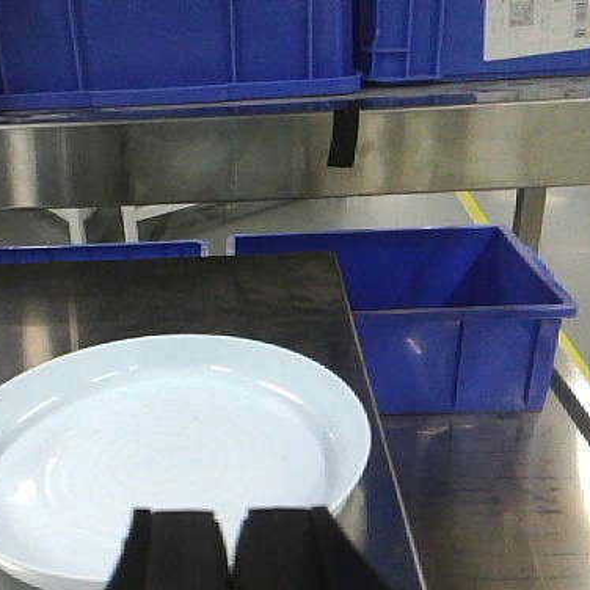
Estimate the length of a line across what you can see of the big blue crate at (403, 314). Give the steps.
Real span ~ 26.3 cm
Endpoints: (400, 229), (407, 412)
Span in pixels = sqrt((407 - 400)**2 + (412 - 229)**2) = 183 px
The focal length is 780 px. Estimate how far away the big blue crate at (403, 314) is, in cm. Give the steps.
Distance from the camera = focal length * real span / span in pixels = 780 * 26.3 / 183 = 112.1 cm
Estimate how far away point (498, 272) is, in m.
1.088
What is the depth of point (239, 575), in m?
0.098
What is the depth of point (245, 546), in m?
0.103
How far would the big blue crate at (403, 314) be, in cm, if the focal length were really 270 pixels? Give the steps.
Distance from the camera = focal length * real span / span in pixels = 270 * 26.3 / 183 = 38.8 cm
